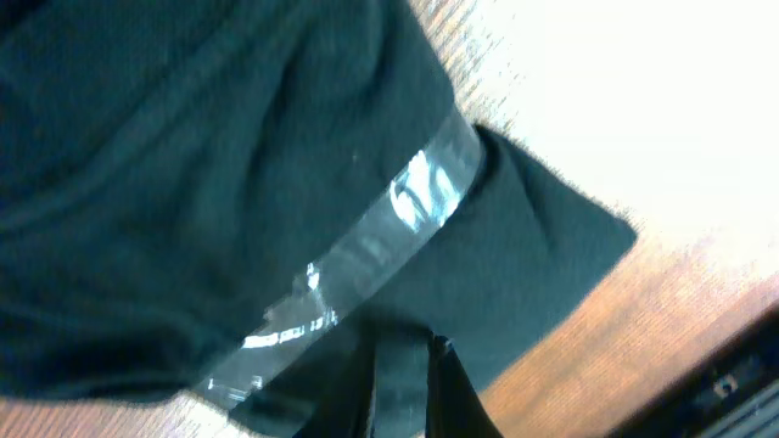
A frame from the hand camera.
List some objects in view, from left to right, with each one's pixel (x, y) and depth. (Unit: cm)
- dark green cloth: [169, 168]; 9.4 cm
- clear plastic tape: [419, 201]; 10.8 cm

